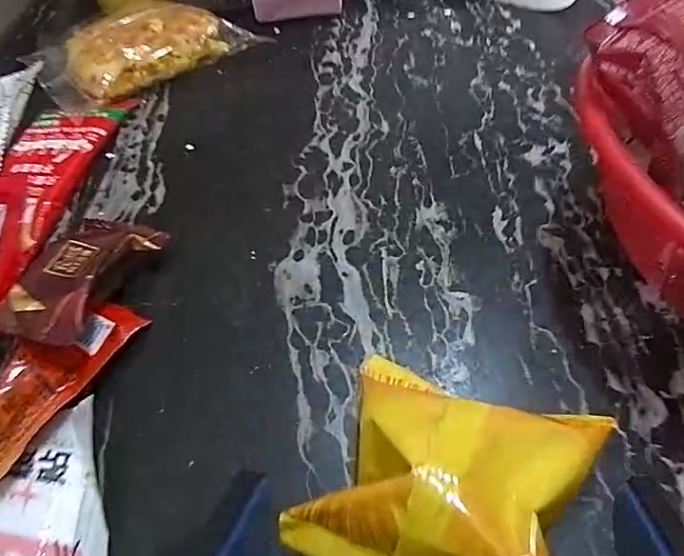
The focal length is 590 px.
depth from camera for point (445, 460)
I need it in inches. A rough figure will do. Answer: ~5 in
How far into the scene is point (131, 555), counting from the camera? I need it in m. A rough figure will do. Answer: ~0.14 m
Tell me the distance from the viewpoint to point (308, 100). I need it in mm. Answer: ~277 mm
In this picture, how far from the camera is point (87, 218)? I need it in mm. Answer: ~220 mm
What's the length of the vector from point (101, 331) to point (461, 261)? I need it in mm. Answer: ~128 mm
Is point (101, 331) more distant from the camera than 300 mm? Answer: no
